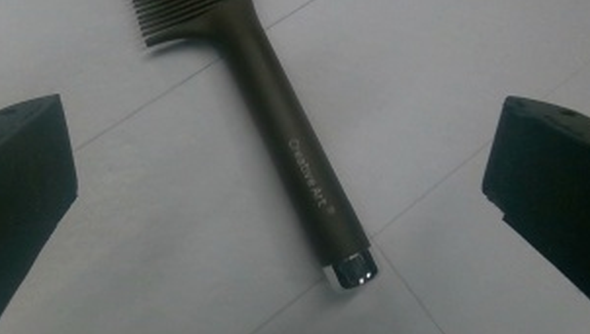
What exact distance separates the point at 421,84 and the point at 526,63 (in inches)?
1.95

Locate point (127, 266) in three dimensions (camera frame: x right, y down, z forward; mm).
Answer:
(-60, 36, 148)

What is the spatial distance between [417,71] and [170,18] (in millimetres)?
104

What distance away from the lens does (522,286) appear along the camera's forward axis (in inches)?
6.81

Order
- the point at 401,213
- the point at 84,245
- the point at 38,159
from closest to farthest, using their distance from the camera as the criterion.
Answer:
1. the point at 38,159
2. the point at 84,245
3. the point at 401,213

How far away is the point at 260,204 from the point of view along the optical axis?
0.527 feet

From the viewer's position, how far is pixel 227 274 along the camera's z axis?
0.504 feet

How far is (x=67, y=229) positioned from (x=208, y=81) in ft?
0.252

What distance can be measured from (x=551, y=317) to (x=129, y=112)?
179 millimetres

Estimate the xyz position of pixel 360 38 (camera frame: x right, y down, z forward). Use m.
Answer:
(0.027, -0.055, 0.180)

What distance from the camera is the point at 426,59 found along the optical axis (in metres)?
0.183

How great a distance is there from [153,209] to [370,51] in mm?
109

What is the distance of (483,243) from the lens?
173 mm

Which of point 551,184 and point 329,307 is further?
point 329,307

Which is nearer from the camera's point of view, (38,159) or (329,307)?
(38,159)

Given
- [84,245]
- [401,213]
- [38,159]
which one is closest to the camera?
[38,159]

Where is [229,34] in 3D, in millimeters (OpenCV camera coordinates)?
(-25, -51, 160)

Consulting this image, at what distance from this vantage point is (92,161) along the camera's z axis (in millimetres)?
152

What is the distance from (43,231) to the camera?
75 millimetres

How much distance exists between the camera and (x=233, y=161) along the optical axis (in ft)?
0.530

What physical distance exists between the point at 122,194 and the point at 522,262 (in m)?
0.156

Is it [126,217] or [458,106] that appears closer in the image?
[126,217]

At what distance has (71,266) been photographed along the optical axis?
5.68 inches
